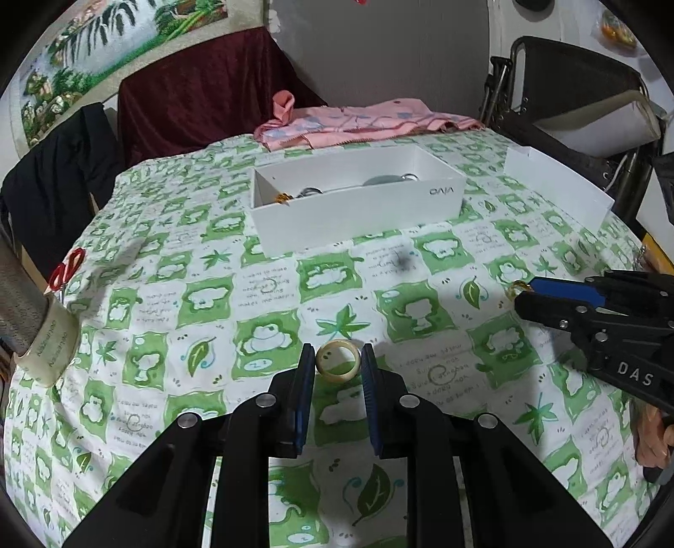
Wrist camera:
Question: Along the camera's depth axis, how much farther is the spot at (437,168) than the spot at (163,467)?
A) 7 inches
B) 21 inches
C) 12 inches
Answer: A)

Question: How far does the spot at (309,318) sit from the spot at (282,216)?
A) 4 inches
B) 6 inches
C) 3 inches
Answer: C)

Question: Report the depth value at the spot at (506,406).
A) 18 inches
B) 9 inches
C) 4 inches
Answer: C)

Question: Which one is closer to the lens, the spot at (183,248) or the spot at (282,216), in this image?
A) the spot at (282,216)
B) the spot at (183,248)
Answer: A)

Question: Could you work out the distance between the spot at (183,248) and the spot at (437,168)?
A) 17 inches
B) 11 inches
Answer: B)

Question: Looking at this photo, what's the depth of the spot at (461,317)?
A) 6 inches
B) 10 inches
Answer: A)

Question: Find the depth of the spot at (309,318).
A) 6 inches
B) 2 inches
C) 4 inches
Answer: A)

